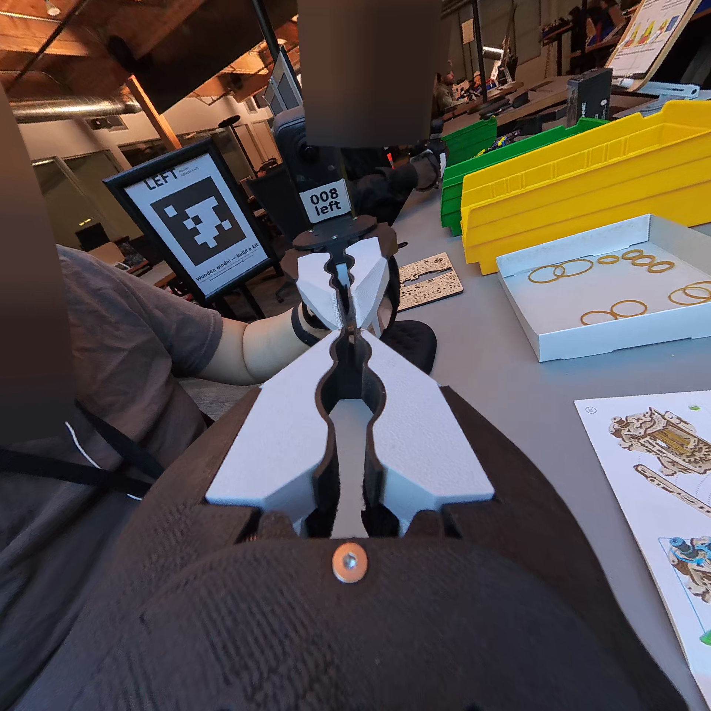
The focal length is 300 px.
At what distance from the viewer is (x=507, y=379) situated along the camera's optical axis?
0.285 meters

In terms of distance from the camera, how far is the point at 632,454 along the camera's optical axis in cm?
19.7

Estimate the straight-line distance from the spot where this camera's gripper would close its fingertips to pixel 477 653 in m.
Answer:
0.126

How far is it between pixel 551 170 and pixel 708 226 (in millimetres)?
234

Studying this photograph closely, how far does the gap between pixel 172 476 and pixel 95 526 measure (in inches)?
11.53

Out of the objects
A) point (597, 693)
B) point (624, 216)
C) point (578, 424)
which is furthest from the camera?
point (624, 216)

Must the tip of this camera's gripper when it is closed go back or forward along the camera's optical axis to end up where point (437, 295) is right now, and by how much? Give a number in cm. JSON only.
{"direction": "forward", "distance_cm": 29.3}

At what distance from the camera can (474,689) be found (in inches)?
1.50

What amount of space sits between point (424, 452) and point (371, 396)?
0.032 meters

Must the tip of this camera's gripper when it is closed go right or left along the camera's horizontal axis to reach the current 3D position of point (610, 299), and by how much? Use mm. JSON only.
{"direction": "right", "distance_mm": 269}

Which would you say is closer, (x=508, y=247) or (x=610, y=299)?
(x=610, y=299)

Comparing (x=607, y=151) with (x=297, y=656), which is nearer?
(x=297, y=656)

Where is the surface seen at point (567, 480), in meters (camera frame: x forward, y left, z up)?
(0.201, -0.142, -0.084)

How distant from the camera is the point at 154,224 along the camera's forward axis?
26.20 inches

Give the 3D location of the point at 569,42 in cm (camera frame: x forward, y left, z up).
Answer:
(428.0, -306.9, 449.8)

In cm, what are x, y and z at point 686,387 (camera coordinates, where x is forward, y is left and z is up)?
(21.8, -24.3, -2.3)

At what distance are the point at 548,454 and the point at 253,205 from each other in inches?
157.94

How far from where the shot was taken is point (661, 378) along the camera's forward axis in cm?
22.9

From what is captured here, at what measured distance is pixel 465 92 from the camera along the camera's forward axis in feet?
11.617

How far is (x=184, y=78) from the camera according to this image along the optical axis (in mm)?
4386

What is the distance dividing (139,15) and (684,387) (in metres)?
6.516

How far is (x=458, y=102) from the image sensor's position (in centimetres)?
356.3

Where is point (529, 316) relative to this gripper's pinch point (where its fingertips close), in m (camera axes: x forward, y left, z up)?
(0.188, -0.200, 0.031)

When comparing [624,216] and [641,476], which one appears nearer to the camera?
[641,476]

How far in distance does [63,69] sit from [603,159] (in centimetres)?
684.7

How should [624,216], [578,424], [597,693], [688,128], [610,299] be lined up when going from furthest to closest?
[688,128], [624,216], [610,299], [578,424], [597,693]

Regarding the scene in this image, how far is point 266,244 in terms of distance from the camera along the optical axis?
2.700ft
